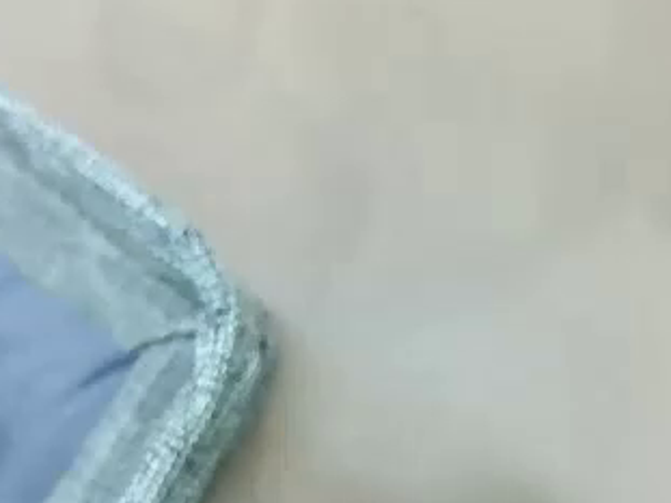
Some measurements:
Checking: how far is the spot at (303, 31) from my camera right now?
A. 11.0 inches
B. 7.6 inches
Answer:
A
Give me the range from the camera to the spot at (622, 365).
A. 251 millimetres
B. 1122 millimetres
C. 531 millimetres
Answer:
A
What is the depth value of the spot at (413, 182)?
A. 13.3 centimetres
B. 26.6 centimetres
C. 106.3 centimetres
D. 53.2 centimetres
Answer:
B
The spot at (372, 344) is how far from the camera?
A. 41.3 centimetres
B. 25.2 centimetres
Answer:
B
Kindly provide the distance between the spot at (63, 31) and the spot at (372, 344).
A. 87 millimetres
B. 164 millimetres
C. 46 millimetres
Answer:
B
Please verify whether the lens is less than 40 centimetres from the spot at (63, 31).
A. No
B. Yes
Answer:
B
